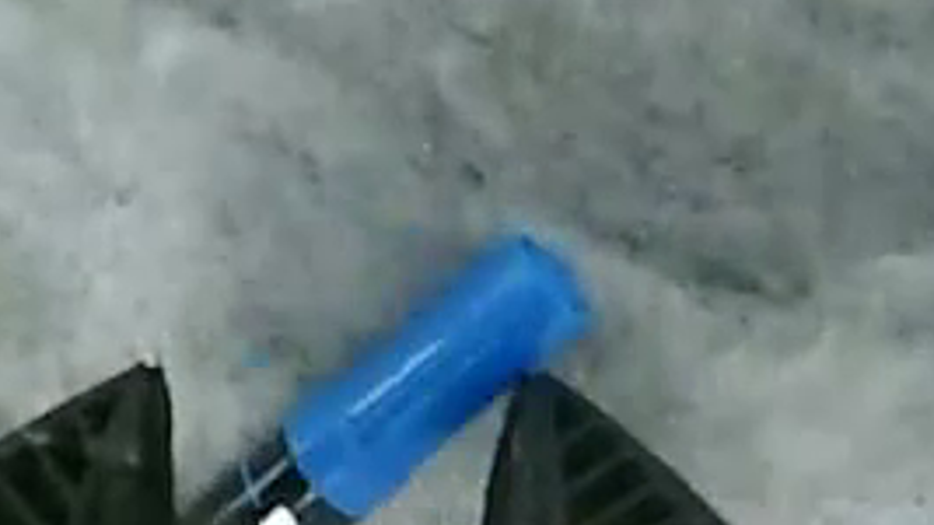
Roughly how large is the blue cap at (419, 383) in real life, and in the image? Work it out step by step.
Physical span ≈ 2.8 cm
Opposite edges: (309, 478), (562, 263)
Span in the image = √((562 − 309)² + (478 − 263)²) = 332 px
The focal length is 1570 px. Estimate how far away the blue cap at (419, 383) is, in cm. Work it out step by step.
Depth = focal length × physical span ÷ span in the image = 1570 × 2.8 ÷ 332 = 13.2 cm
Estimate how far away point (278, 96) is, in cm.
13.5
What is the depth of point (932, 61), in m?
0.129
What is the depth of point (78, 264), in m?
0.141
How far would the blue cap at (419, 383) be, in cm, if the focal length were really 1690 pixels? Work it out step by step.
Depth = focal length × physical span ÷ span in the image = 1690 × 2.8 ÷ 332 = 14.3 cm
